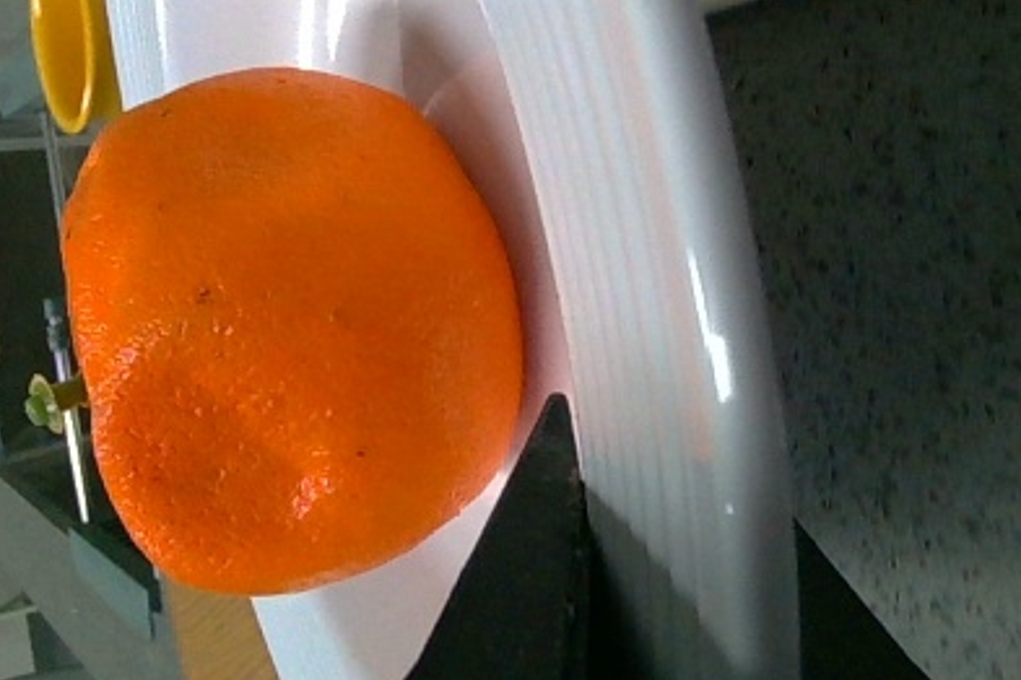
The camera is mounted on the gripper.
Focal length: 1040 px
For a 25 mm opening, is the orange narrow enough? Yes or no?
No.
